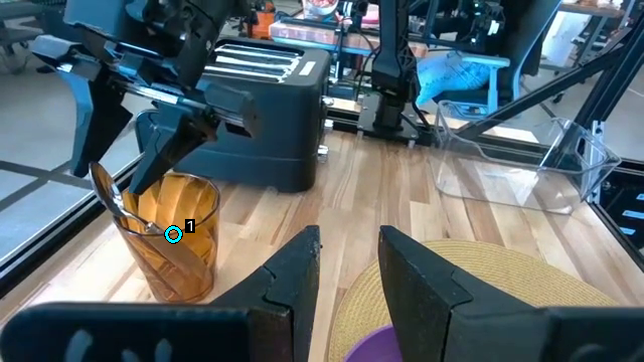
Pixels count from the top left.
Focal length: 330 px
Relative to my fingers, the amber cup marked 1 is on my left.
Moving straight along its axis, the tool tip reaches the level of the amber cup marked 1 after 14.2 cm.
